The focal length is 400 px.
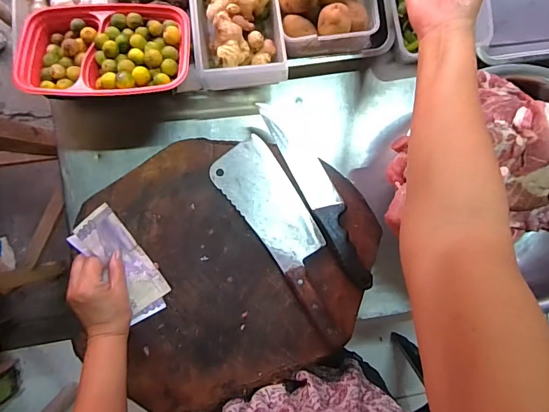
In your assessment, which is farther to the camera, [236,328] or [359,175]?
[359,175]

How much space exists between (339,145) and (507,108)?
272 millimetres

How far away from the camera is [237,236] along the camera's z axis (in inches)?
23.59

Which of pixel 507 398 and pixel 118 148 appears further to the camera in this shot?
pixel 118 148

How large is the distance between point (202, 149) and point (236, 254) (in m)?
0.164

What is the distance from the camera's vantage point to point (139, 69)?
1.707 ft

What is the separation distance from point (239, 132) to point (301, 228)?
21.0 centimetres

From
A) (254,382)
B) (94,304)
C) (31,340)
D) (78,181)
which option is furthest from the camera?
(31,340)

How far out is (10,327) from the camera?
4.180ft

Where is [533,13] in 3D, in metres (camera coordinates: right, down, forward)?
(0.475, -0.352, 0.723)

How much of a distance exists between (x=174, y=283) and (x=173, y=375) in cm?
13.2

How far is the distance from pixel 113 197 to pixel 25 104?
3.822ft

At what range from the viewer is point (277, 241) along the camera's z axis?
23.49 inches

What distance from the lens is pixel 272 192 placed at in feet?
1.968

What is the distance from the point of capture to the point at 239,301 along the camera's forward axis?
59.4 cm

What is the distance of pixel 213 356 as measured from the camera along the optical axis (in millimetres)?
585

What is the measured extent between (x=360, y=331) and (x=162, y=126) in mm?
974

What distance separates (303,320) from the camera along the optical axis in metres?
0.598

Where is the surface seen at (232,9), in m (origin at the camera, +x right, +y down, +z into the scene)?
(-0.062, -0.289, 0.591)

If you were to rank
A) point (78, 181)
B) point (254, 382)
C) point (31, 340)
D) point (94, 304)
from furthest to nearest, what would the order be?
point (31, 340)
point (78, 181)
point (254, 382)
point (94, 304)

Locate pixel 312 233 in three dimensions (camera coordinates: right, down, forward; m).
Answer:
(0.058, 0.042, 0.601)

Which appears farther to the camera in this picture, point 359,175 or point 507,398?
point 359,175

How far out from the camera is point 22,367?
127.5cm
